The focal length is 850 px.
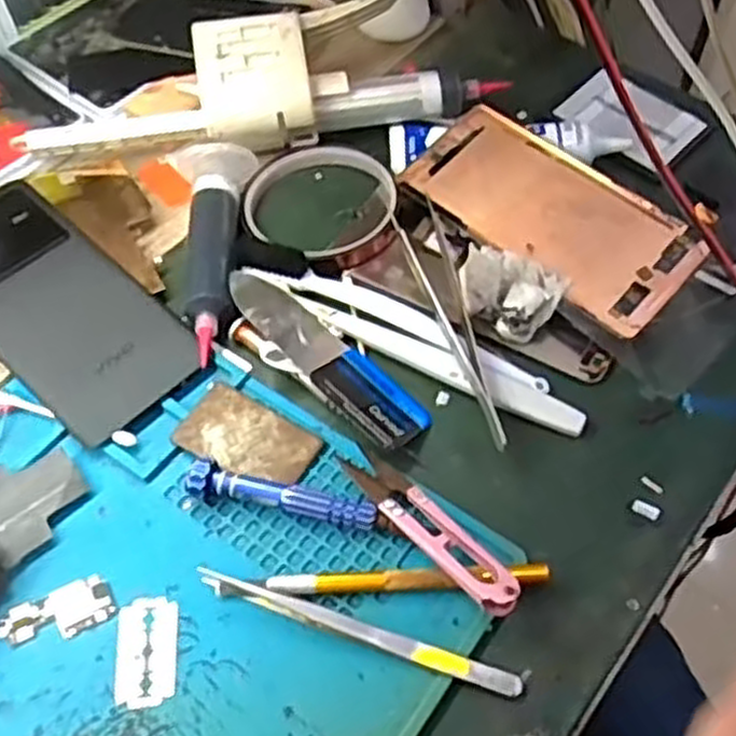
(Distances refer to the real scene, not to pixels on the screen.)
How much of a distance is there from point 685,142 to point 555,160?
9.5 cm

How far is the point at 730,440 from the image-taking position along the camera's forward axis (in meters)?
0.386

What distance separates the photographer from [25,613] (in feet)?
1.169

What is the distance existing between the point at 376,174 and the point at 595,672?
0.290 metres

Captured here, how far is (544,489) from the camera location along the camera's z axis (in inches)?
14.93

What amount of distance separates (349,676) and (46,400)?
19.0 cm

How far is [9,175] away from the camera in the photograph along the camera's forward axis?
1.613 feet

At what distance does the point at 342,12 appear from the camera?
0.493 meters

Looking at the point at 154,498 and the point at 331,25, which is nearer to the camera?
the point at 154,498

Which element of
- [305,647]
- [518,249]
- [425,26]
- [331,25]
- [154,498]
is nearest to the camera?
[305,647]

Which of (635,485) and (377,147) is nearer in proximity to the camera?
(635,485)

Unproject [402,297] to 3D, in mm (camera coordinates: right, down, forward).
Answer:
(18, -36, 430)

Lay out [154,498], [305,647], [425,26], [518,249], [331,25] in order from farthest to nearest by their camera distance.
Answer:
[425,26], [331,25], [518,249], [154,498], [305,647]

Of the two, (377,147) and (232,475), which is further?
(377,147)

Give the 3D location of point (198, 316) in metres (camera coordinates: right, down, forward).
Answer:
(-0.082, -0.025, 0.424)

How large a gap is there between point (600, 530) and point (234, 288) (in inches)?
8.17

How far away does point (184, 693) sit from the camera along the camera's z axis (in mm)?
338

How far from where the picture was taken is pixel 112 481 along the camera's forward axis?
0.389 m

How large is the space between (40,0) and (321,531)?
432 mm

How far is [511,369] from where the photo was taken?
1.344ft

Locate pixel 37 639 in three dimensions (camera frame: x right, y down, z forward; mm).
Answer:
(-132, 109, 352)

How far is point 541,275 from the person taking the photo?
42.1 centimetres

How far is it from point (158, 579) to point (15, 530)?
0.212 feet
